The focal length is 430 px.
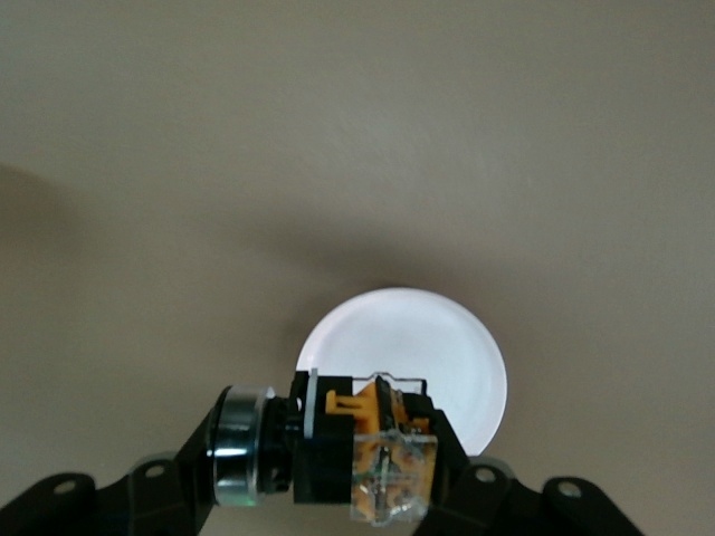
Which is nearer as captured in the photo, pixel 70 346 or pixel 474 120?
pixel 474 120

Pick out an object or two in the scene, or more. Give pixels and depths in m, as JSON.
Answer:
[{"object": "orange switch", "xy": [364, 452], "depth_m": 0.119}]

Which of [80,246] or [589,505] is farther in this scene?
[80,246]

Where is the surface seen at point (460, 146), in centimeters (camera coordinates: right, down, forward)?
(8.5, -10.4, 36.5)

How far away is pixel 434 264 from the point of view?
1.251 feet

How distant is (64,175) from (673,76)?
529mm

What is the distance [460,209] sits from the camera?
14.68 inches

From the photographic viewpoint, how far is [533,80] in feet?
1.161

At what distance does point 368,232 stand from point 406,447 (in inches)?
10.79

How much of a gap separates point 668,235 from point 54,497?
434 millimetres

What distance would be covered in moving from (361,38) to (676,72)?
257 millimetres

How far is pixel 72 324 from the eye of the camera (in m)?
0.410

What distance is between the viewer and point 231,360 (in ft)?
1.333

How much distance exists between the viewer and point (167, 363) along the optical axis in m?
0.411

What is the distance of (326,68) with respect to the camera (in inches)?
14.29

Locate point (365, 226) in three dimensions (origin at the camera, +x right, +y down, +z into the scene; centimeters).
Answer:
(0.5, -3.8, 38.0)

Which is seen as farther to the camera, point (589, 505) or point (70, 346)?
point (70, 346)

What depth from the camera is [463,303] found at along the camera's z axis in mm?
385
